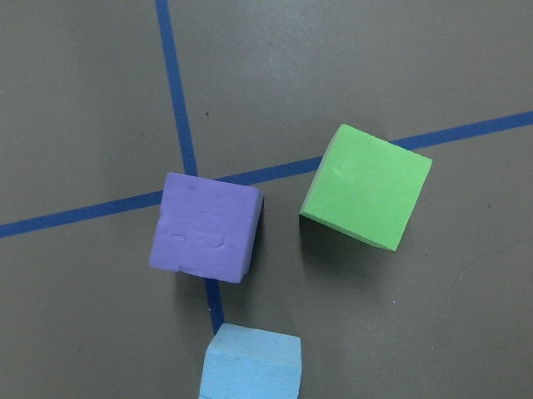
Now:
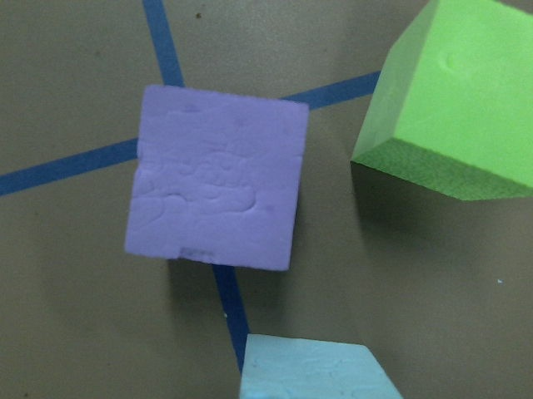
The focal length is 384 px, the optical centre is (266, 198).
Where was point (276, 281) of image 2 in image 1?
[245, 290]
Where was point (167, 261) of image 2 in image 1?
[174, 273]
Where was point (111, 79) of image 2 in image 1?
[148, 151]
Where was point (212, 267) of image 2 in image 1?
[204, 277]
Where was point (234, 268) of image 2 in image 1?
[218, 280]
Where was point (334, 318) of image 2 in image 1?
[281, 318]
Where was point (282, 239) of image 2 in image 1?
[237, 265]
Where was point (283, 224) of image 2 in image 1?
[238, 256]
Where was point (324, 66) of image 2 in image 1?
[286, 151]
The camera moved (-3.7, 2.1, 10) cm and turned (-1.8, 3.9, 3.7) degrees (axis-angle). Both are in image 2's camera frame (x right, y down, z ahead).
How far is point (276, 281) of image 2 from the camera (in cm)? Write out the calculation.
In image 1: (245, 290)
Lens distortion: small
Without the rotation = (245, 290) rotated by (1.8, -3.9, -3.7) degrees = (225, 280)
Shift in x = 225 − 276 = -51 px
Pixels from centre = 225 − 266 = -41 px
Depth = (focal length × move right − pixels from centre × move ahead) / shift = (384 × (-3.7) − (-41) × 10) / (-51) = (-1420.8 − (-410)) / (-51) = -1010.8 / (-51) = 19.8 cm
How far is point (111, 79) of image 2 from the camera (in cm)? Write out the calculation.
In image 1: (148, 151)
Lens distortion: small
Without the rotation = (148, 151) rotated by (1.8, -3.9, -3.7) degrees = (115, 146)
Shift in y = 146 − 79 = 67 px
Pixels from centre = 146 − 198 = -52 px
Depth = (focal length × move down − pixels from centre × move ahead) / shift = (384 × 2.1 − (-52) × 10) / 67 = (806.4 − (-520)) / 67 = 1326.4 / 67 = 19.8 cm
